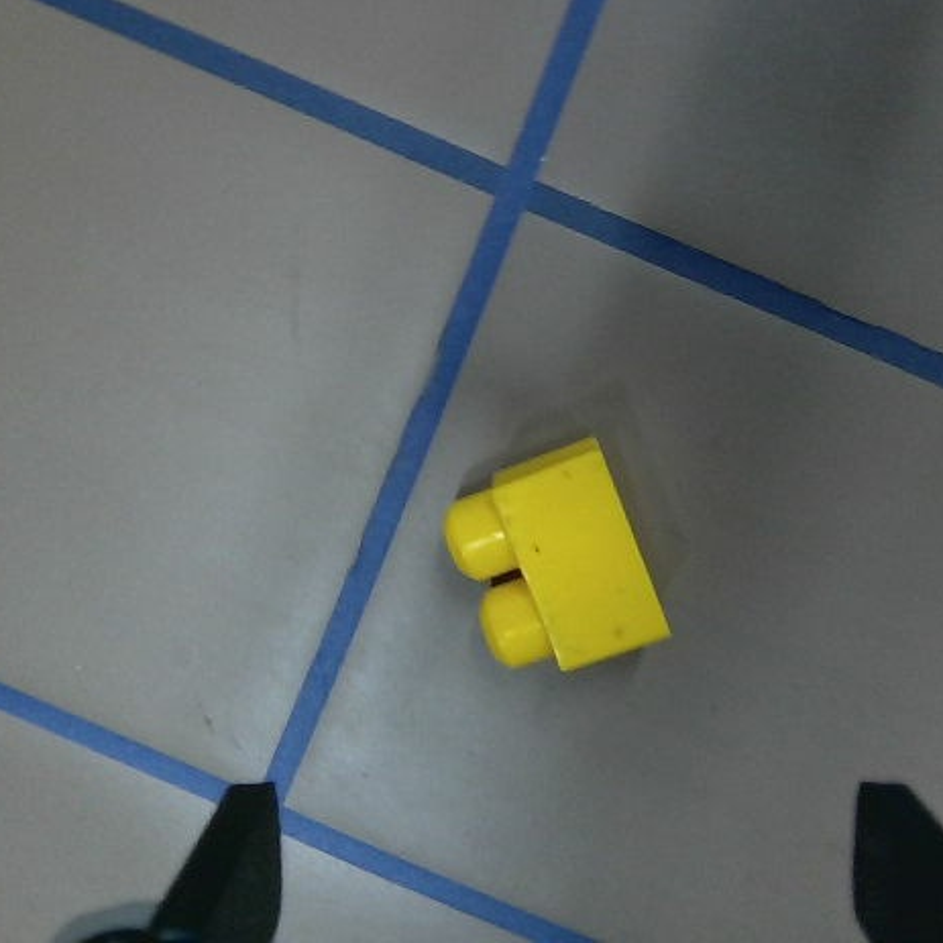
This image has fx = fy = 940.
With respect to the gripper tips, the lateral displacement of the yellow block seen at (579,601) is 1 cm to the right.
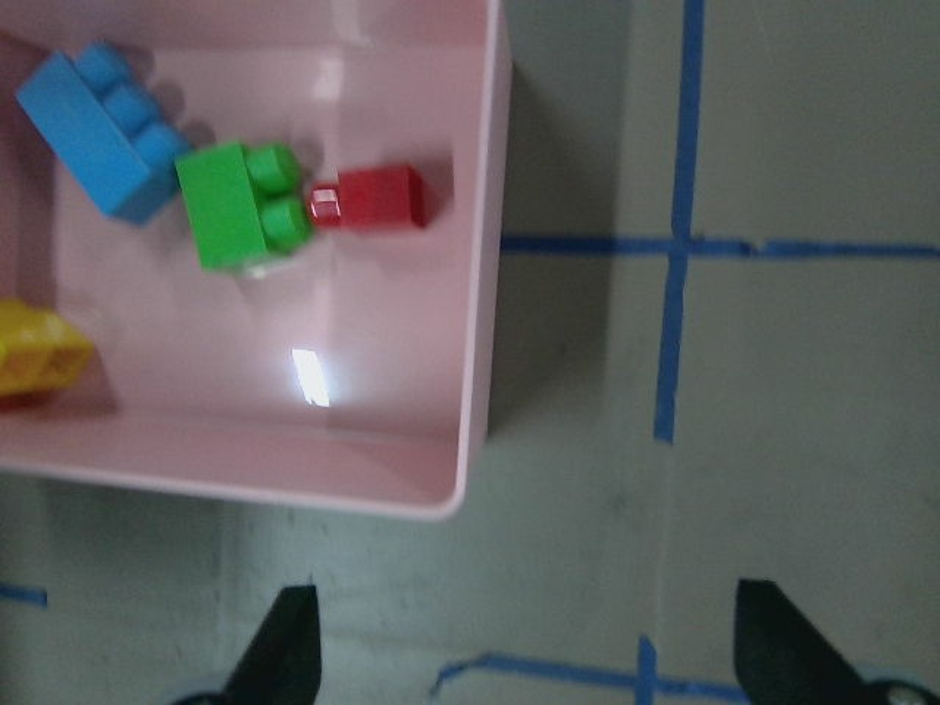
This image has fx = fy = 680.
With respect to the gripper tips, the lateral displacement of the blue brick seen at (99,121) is 22 cm to the left.
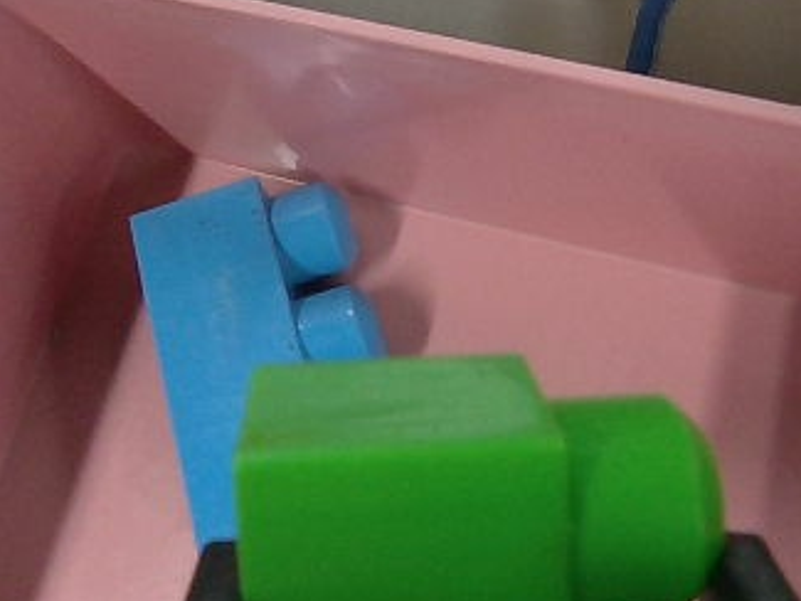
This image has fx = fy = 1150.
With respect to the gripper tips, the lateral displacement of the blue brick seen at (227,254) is 6 cm to the left.
